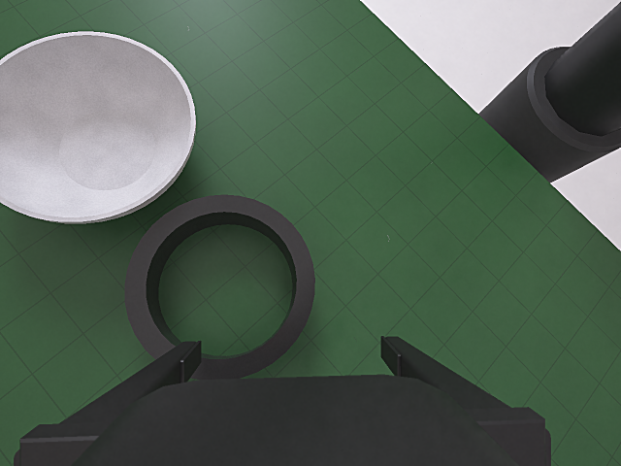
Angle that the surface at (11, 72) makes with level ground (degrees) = 74
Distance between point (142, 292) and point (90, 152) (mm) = 98
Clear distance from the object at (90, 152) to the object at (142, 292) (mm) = 9
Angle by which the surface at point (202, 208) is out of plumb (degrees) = 90
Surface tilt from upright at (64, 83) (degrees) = 48
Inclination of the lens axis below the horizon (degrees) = 73
